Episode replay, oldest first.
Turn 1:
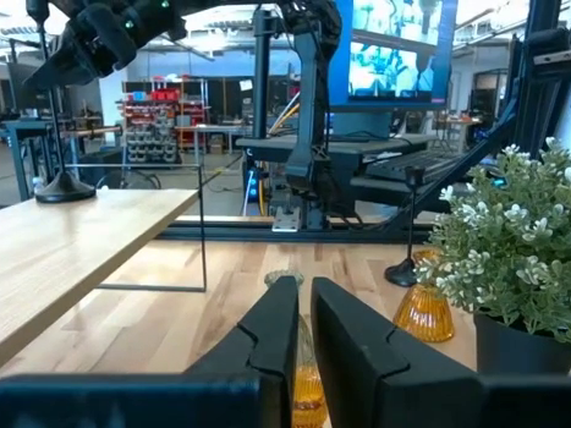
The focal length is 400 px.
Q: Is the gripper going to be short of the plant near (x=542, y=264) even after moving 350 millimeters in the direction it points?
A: no
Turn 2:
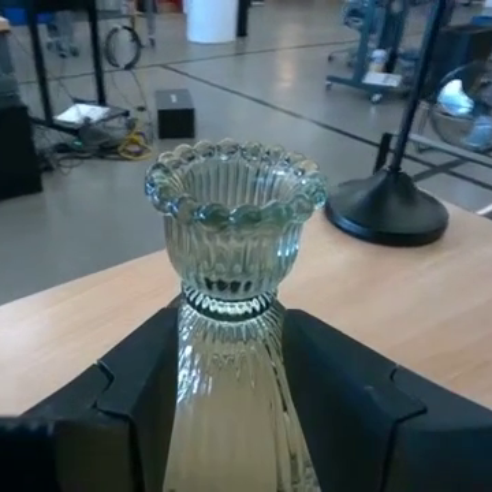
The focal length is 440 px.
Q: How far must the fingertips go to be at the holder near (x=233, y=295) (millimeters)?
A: 15
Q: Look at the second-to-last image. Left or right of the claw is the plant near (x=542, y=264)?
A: right
